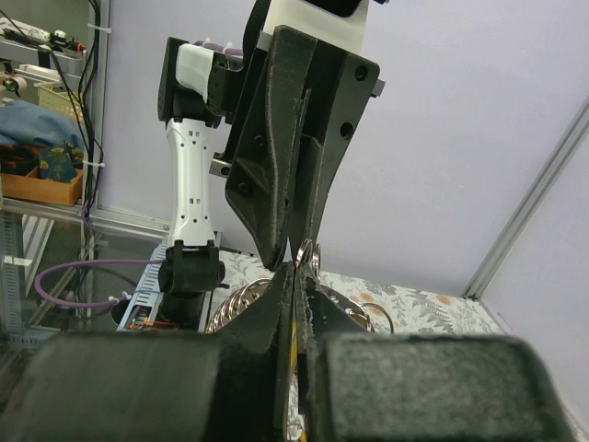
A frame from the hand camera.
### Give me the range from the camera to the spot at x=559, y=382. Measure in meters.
0.732

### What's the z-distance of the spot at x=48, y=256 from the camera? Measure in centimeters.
68.4

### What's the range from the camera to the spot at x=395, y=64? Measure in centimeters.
72.8

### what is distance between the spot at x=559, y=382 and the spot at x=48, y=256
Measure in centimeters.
105.1

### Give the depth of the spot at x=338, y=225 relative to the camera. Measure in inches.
35.1

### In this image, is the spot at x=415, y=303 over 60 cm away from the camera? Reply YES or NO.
YES

